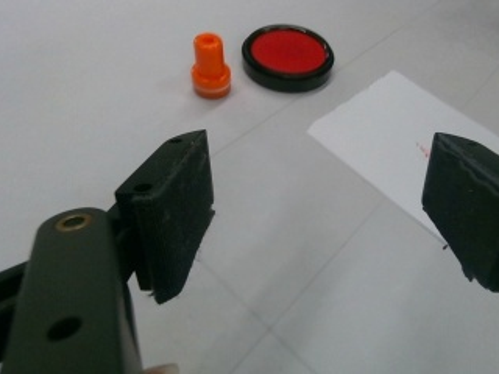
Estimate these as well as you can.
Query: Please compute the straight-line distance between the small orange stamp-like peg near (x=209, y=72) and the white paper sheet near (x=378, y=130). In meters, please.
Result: 0.116 metres
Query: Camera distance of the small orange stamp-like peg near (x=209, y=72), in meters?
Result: 0.214 metres
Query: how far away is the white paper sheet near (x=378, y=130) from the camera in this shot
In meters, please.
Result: 0.229 metres
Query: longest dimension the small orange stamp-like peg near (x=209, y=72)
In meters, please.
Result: 0.039 metres
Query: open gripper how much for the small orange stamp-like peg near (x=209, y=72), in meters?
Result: 0.021 metres
